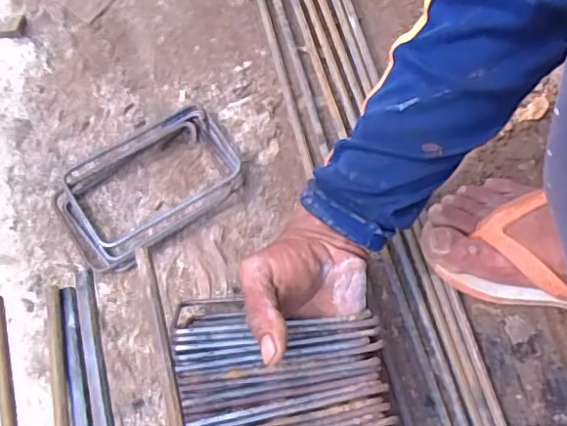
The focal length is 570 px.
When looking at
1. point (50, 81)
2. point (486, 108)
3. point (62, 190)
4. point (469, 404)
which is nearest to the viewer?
point (486, 108)

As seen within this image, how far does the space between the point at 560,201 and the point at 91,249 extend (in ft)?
1.260

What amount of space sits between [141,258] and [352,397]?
0.170 meters

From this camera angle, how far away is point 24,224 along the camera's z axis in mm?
521

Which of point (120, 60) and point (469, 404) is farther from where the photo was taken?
point (120, 60)

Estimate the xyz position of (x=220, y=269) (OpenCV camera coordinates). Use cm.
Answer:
(-5.5, 4.9, 50.3)

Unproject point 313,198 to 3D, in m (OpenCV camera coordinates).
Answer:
(0.021, -0.010, 0.404)

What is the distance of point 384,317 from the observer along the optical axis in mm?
489

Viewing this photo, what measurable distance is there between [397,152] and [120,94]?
32.0 centimetres

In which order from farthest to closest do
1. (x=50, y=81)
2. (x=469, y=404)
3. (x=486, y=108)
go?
1. (x=50, y=81)
2. (x=469, y=404)
3. (x=486, y=108)

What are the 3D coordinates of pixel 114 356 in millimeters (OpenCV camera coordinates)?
(-140, 119, 475)

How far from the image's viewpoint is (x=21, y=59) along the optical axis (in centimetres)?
58.4

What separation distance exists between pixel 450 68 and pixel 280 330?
0.190 meters

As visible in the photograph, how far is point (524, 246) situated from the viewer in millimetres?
463

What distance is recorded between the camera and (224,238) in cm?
52.0

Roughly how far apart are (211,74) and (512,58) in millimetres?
319

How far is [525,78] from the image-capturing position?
0.353m

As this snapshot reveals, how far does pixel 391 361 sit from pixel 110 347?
0.234m

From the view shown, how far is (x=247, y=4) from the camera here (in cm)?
61.4

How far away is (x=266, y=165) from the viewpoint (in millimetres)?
543

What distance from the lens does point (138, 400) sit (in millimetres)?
463

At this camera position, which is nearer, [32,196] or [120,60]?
[32,196]

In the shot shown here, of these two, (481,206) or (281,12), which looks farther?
(281,12)
